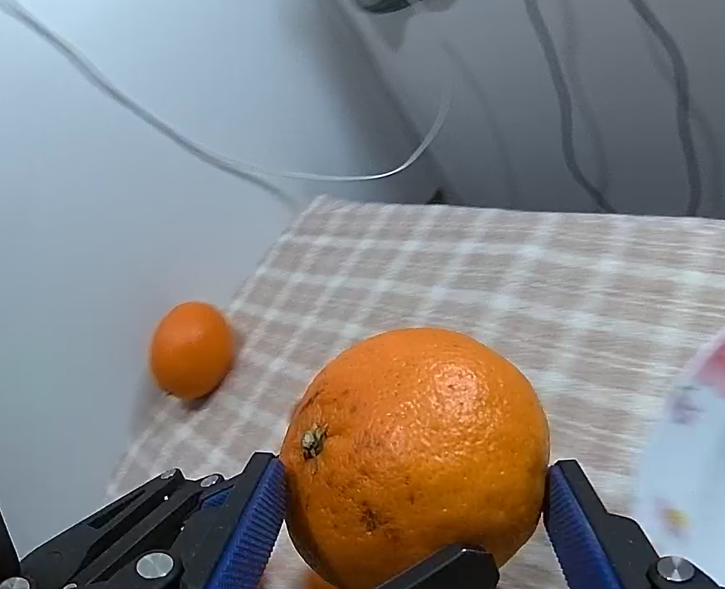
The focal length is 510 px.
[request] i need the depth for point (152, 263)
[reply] About 40.9 cm.
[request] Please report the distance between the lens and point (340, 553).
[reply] 10.0 cm or so.
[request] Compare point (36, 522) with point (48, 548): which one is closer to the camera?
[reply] Looks like point (48, 548).
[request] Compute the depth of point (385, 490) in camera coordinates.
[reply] About 9.6 cm from the camera.
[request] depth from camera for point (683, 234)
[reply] 23.6 cm or so.
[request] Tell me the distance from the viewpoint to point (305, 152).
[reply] The depth is 50.0 cm.
